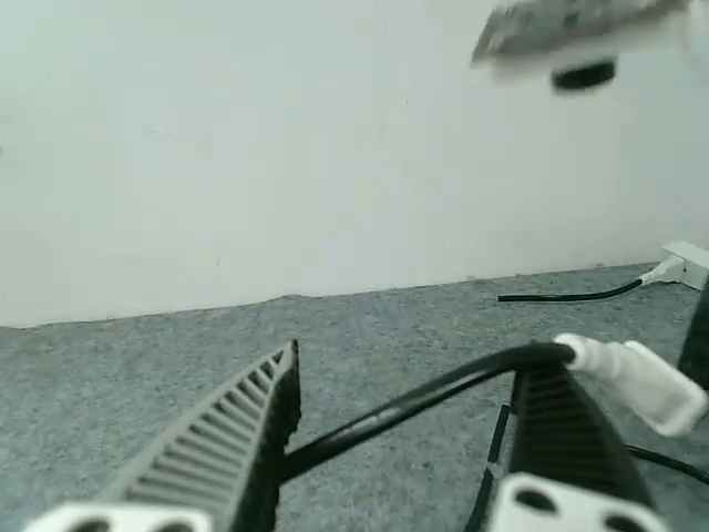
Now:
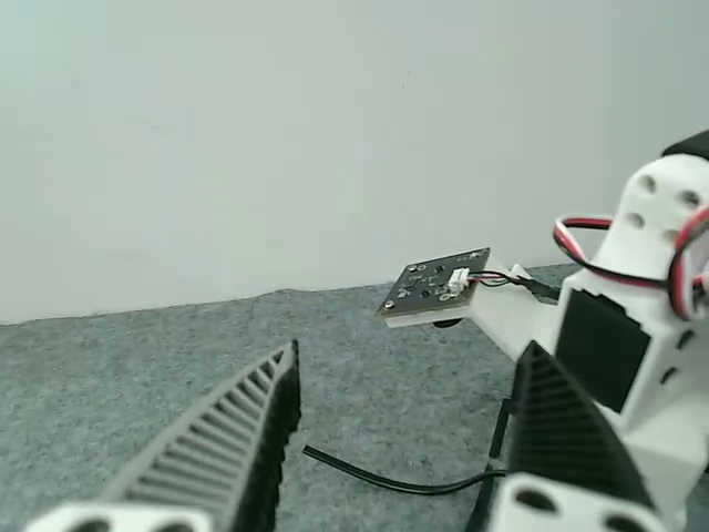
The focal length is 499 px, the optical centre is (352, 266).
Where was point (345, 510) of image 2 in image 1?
[351, 511]
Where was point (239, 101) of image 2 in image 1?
[248, 114]
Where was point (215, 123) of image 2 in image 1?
[224, 135]
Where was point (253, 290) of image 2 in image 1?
[259, 296]
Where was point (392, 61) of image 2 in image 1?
[396, 76]
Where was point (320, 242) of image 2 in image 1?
[325, 249]
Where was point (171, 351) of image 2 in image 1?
[181, 356]
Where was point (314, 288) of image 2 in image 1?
[318, 294]
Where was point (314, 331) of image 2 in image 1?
[319, 337]
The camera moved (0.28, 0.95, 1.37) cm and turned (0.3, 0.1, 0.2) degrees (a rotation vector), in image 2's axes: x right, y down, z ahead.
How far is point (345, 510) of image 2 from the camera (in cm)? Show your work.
In image 1: (351, 511)
Lens distortion: small
Corrected for the turn = (351, 511) rotated by (-0.3, -0.1, -0.2) degrees = (351, 514)
Parallax in x = 351 − 345 = 6 px, too small to triangulate
Depth ≈ 26.9 cm
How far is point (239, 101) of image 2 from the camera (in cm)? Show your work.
In image 1: (248, 114)
Lens distortion: small
Corrected for the turn = (248, 114) rotated by (-0.3, -0.1, -0.2) degrees = (247, 117)
Parallax in y = 117 − 101 = 16 px
Pixels from centre = 117 − 266 = -149 px
Depth = (focal length × move down − pixels from centre × move ahead) / parallax = (499 × 0.95 − (-149) × 1.37) / 16 = (474.05 − (-204.13)) / 16 = 678.18 / 16 = 42.4 cm
